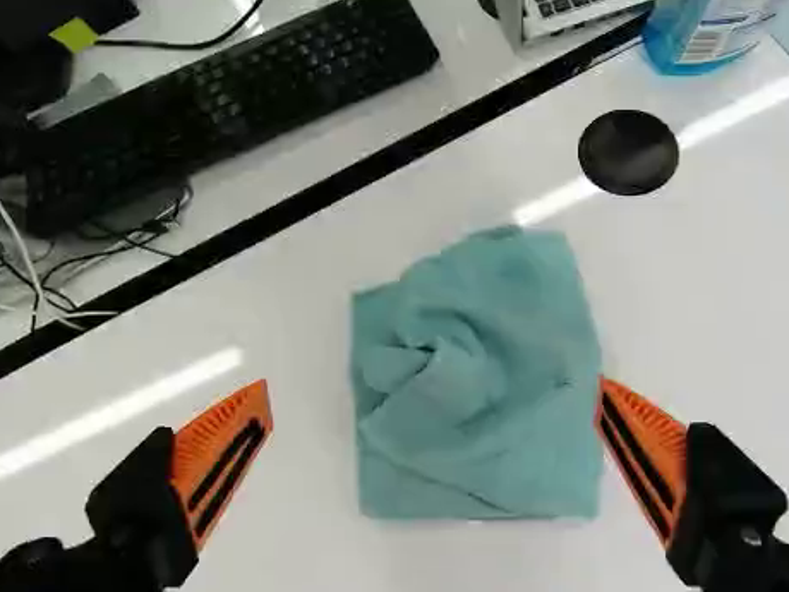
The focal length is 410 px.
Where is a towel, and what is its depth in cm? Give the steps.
Position in the image: (474, 352)
Endpoints: (473, 236), (478, 517)
Span in the image = sqrt((478 - 473)^2 + (517 - 236)^2) = 281 px
True span: about 23.2 cm
Distance = focal length * true span / span in the image = 410 * 23.2 / 281 = 33.9 cm
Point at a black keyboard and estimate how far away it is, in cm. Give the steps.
Position in the image: (131, 146)
Endpoints: (28, 192), (417, 19)
Span in the image = sqrt((417 - 28)^2 + (192 - 19)^2) = 426 px
True span: about 42.8 cm
Distance = focal length * true span / span in the image = 410 * 42.8 / 426 = 41.2 cm
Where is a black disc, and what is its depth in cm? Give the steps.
Position in the image: (626, 150)
Endpoints: (578, 152), (678, 152)
Span in the image = 678 - 578 = 100 px
True span: about 9.0 cm
Distance = focal length * true span / span in the image = 410 * 9.0 / 100 = 36.9 cm
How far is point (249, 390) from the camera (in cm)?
16.5
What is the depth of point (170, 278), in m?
0.42
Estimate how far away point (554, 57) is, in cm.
41.2
